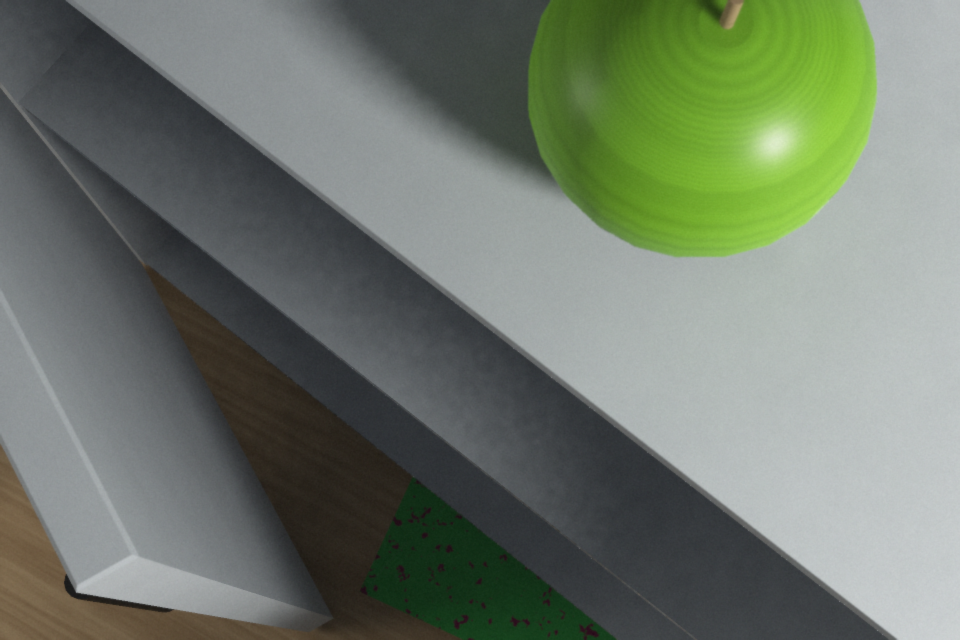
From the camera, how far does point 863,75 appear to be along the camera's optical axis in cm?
27.5

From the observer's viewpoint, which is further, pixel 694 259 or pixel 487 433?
pixel 487 433

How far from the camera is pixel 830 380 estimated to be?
0.314m

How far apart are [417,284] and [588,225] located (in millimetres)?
246

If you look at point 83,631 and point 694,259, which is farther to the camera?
point 83,631

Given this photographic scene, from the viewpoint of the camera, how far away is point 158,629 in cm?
77.4

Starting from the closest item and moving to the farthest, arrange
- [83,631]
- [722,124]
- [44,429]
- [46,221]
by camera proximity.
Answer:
[722,124] → [44,429] → [46,221] → [83,631]

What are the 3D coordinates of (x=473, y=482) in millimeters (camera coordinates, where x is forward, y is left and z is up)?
(785, 3, -83)

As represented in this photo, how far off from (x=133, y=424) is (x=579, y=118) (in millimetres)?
185

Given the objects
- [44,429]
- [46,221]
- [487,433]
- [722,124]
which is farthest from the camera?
[487,433]

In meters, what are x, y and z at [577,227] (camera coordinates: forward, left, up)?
(0.320, -0.020, 0.019)

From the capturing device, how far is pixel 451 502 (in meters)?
0.783

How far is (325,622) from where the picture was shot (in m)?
0.770

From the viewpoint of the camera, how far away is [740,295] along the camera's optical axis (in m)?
0.317

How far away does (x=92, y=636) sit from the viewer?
77.2 cm

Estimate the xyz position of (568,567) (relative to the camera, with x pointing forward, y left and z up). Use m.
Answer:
(0.776, -0.045, -0.125)

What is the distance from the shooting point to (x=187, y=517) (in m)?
0.415

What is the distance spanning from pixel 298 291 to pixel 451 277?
0.251m

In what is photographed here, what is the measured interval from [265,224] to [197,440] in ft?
0.275

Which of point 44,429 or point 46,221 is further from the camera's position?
point 46,221

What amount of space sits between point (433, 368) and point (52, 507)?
0.259 metres

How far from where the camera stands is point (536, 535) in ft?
2.558

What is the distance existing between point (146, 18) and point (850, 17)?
0.148m
